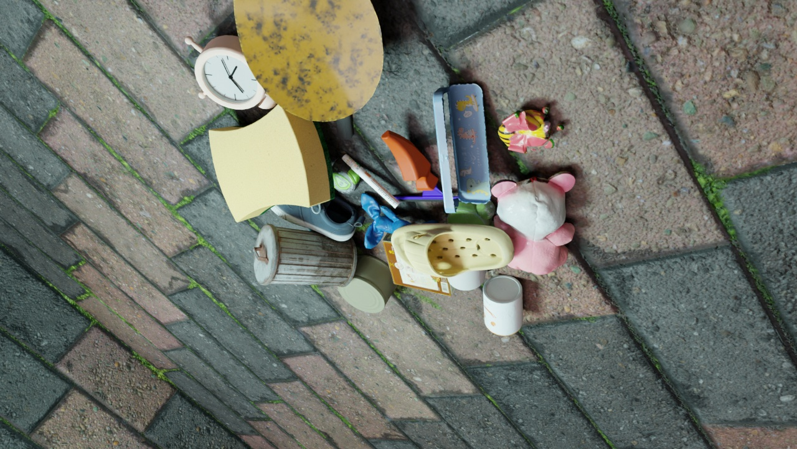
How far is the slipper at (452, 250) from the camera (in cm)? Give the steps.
Edges: (393, 250), (514, 250)
True size parallel to the image plane ~ 22.2 cm
Size in the image = 514 - 393 = 121 px
Focal length ~ 570 px
Depth = focal length * true size / size in the image = 570 * 22.2 / 121 = 104.6 cm
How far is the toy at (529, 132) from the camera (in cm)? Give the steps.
Edges: (498, 135), (551, 125)
True size parallel to the image plane ~ 8.6 cm
Size in the image = sqrt((551 - 498)**2 + (135 - 125)**2) = 54 px
Depth = focal length * true size / size in the image = 570 * 8.6 / 54 = 90.8 cm
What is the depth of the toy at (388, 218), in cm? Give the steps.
Edges: (368, 194), (368, 249)
True size parallel to the image plane ~ 11.4 cm
Size in the image = 249 - 194 = 55 px
Depth = focal length * true size / size in the image = 570 * 11.4 / 55 = 118.1 cm
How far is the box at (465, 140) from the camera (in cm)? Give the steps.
Edges: (456, 84), (468, 202)
True size parallel to the image plane ~ 19.5 cm
Size in the image = sqrt((468 - 456)**2 + (202 - 84)**2) = 119 px
Depth = focal length * true size / size in the image = 570 * 19.5 / 119 = 93.4 cm
